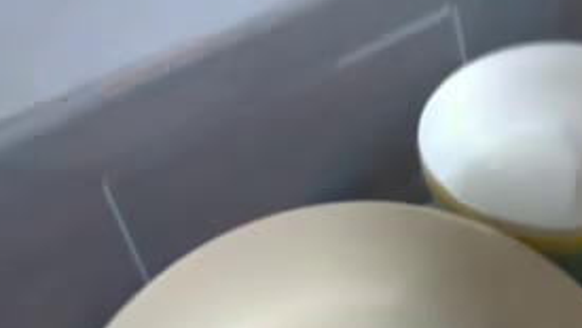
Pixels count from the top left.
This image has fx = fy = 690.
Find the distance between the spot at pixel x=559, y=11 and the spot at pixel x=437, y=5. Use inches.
approx. 3.3 in
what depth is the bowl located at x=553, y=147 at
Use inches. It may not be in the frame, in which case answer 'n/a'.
approx. 14.0 in
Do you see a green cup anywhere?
no
